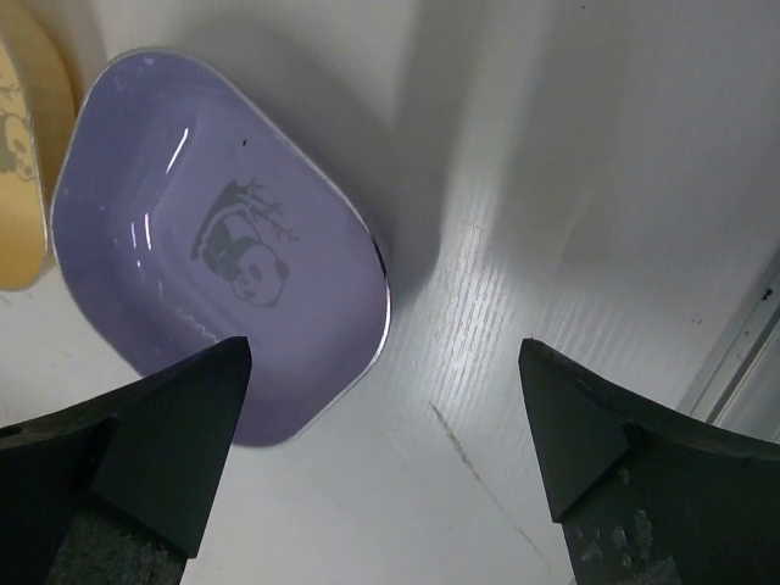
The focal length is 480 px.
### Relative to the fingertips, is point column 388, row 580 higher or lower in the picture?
Point column 388, row 580 is lower in the picture.

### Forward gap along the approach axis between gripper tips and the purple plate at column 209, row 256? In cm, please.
To be level with the purple plate at column 209, row 256, the gripper must still advance 7.4 cm.

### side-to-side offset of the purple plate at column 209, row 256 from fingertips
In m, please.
Lining my fingers up with the purple plate at column 209, row 256 takes a sideways move of 0.085 m left.

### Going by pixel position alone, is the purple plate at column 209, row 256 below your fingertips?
No.

